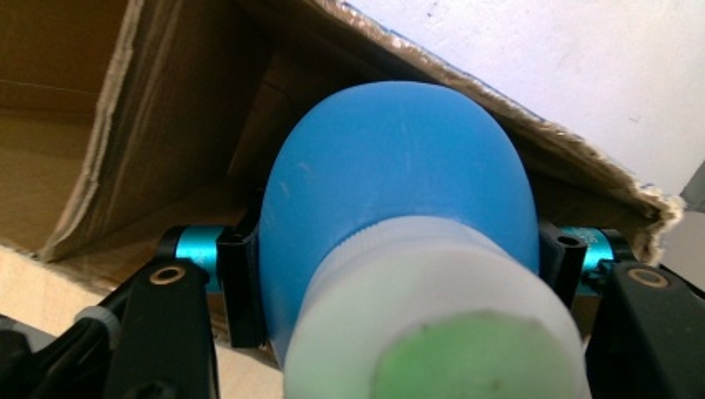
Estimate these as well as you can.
sensor-to-spot at pixel column 557, row 142 distance (m) ... 0.093
sensor-to-white cap located at column 433, row 325 distance (m) ... 0.050
sensor-to-blue bottle located at column 391, row 206 distance (m) ... 0.074
